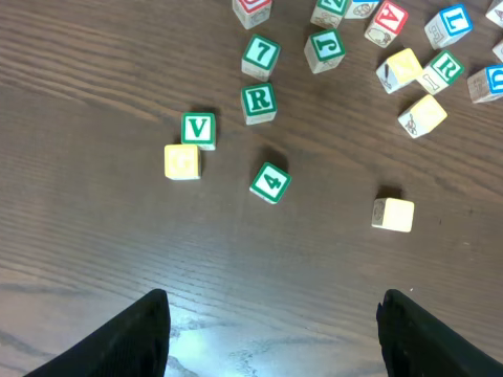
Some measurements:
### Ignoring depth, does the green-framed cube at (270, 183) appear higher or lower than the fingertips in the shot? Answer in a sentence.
In the shot, the green-framed cube at (270, 183) appears higher than the fingertips.

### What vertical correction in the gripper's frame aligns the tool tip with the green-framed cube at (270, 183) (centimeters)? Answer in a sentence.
Shift 6.7 centimetres down.

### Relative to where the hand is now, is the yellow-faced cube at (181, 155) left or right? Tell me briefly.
Left for the yellow-faced cube at (181, 155).

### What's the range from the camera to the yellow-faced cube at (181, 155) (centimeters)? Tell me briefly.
Somewhere near 31.9 centimetres.

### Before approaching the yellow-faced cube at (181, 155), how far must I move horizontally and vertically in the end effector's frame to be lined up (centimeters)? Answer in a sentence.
It's 8.4 centimetres left and 4.1 centimetres down.

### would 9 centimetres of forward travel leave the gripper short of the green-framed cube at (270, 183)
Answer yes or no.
Yes.

